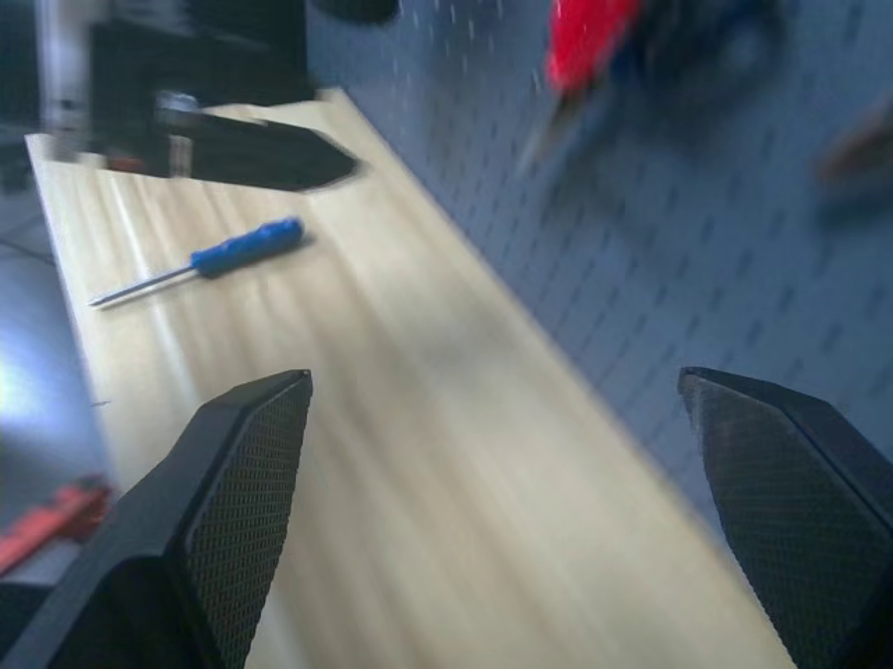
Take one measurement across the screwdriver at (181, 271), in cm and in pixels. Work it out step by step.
True size ≈ 15.5 cm
Edges: (91, 305), (302, 227)
Apparent size = √((302 − 91)² + (305 − 227)²) = 225 px
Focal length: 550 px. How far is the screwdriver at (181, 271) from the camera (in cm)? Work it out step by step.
Distance = focal length × true size / apparent size = 550 × 15.5 / 225 = 37.9 cm
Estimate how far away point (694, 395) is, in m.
0.100
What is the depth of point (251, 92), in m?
0.211
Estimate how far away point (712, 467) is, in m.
0.093
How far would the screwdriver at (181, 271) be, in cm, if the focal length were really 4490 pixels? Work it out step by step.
Distance = focal length × true size / apparent size = 4490 × 15.5 / 225 = 309.3 cm
